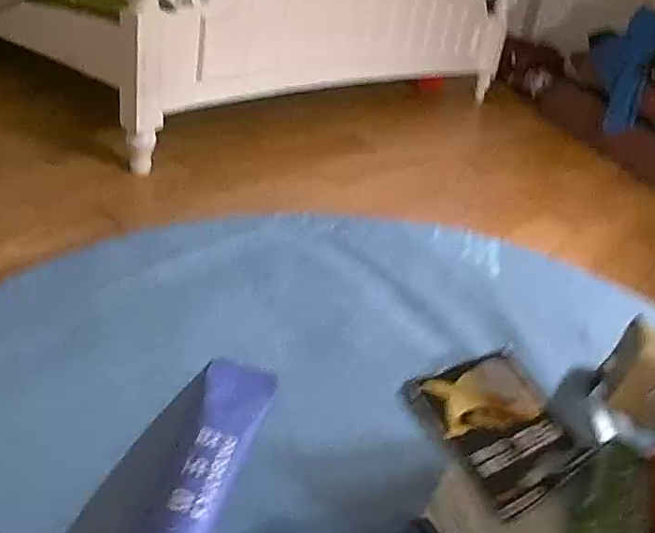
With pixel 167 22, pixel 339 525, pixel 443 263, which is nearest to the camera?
pixel 339 525

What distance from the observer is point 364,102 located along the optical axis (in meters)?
2.203

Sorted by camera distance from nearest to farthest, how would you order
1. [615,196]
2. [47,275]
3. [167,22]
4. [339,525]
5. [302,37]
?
[339,525] → [47,275] → [167,22] → [302,37] → [615,196]

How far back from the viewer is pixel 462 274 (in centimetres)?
27.0

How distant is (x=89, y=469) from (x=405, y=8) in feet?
6.877

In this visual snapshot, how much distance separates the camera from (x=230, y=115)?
183.8 cm

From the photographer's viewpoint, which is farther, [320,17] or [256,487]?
[320,17]

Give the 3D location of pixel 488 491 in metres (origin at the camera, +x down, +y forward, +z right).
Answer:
(0.074, 0.183, 0.058)

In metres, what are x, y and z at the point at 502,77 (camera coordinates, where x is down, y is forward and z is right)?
(-1.108, 3.107, 1.034)

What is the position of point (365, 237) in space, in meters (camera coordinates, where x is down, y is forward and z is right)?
(-0.014, 0.274, 0.018)

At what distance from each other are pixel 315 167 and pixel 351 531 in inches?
59.97

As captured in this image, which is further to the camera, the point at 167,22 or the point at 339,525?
the point at 167,22

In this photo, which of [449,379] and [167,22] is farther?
[167,22]

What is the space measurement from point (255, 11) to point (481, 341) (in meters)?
1.425

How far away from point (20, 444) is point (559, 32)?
3618 millimetres

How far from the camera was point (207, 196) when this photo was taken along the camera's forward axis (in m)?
1.396

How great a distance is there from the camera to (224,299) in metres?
0.220

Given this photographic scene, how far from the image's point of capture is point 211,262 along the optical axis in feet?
0.772

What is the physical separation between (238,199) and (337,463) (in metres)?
1.275

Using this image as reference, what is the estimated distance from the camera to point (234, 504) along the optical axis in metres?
0.157

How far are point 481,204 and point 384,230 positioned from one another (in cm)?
149.3

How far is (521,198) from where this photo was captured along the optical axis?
5.937ft

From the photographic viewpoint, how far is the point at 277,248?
251 millimetres
